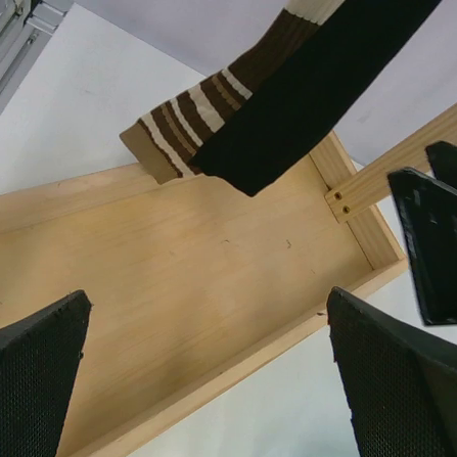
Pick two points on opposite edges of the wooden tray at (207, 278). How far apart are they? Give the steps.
True size ≈ 23.8 cm
Opposite edges: (109, 171), (170, 425)
Size in the image = √((170 − 109)² + (425 − 171)²) = 261 px
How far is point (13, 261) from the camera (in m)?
0.366
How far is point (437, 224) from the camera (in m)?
0.196
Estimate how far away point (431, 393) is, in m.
0.078
